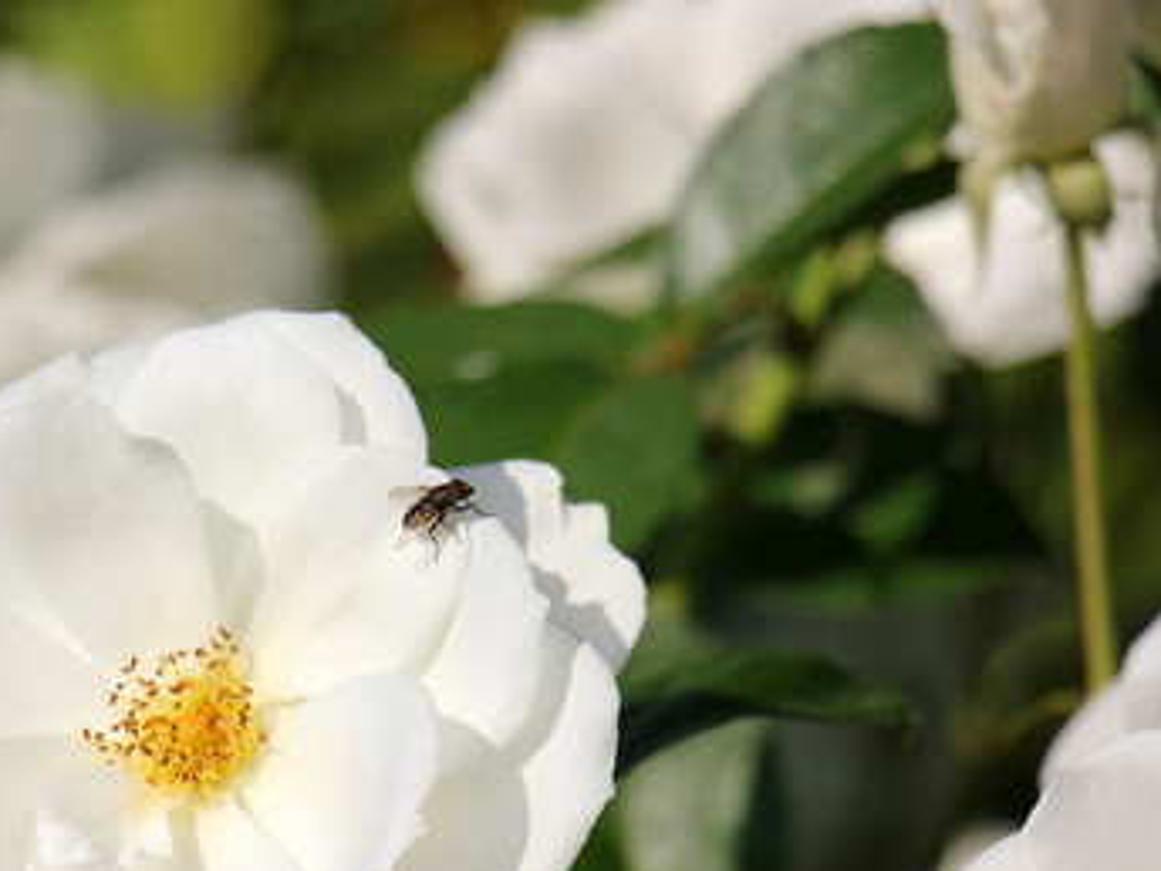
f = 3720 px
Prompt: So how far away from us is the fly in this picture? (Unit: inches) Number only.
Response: 12.6

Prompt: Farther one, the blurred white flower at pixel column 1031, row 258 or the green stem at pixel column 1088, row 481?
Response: blurred white flower

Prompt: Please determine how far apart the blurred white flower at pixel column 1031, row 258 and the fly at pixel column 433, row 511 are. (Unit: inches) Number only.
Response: 6.9

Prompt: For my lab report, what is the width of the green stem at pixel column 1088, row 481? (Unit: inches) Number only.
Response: 0.1

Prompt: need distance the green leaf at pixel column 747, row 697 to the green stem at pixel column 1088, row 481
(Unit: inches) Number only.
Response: 1.9

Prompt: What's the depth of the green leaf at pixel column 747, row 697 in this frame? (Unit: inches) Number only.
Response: 14.1

